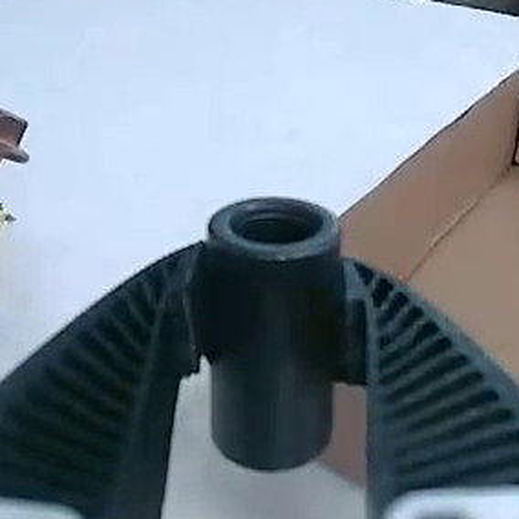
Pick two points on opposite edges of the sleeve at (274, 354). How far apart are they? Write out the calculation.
Real span ≈ 4.2 cm
Edges: (274, 198), (274, 470)
Apparent span = 470 − 198 = 272 px
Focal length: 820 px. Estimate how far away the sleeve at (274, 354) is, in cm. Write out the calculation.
Distance from the camera = focal length × real span / apparent span = 820 × 4.2 / 272 = 12.7 cm
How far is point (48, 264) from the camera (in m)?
0.278
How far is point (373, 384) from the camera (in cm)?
10.0
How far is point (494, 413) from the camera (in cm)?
9.3
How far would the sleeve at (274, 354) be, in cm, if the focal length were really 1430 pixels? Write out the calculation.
Distance from the camera = focal length × real span / apparent span = 1430 × 4.2 / 272 = 22.1 cm
